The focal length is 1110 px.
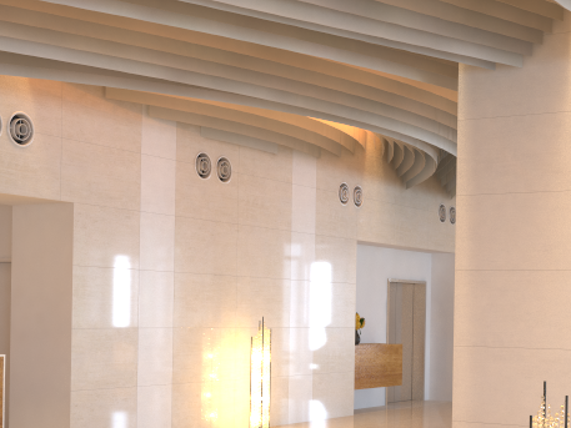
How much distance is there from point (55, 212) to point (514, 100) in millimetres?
5169

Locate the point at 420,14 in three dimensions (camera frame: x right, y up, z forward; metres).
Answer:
(0.99, 1.45, 8.21)

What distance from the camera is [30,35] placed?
893 centimetres

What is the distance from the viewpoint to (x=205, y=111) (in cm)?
1293

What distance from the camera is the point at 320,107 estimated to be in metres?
11.1

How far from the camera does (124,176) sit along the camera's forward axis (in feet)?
40.4

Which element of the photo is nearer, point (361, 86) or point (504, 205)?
point (504, 205)

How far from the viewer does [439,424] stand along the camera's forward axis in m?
14.9

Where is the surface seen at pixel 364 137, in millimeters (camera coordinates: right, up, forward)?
(1148, 1095, 16204)

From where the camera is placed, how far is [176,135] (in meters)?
13.1

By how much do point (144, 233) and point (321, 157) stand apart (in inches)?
154

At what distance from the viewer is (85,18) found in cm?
893

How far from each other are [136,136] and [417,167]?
5.25 meters

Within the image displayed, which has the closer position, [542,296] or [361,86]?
[542,296]

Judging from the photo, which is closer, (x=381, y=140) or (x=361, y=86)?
(x=361, y=86)

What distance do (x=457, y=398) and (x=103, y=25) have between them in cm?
417

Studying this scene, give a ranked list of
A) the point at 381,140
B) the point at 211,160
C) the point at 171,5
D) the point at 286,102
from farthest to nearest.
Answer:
the point at 381,140
the point at 211,160
the point at 286,102
the point at 171,5

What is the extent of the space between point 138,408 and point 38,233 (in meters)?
2.21

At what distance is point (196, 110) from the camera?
12.8 metres

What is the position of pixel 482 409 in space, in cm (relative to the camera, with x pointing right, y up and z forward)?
(161, -160, 888)

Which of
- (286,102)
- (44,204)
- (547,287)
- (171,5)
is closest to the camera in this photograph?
(171,5)

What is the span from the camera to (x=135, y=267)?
12392 mm

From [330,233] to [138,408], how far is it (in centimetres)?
458
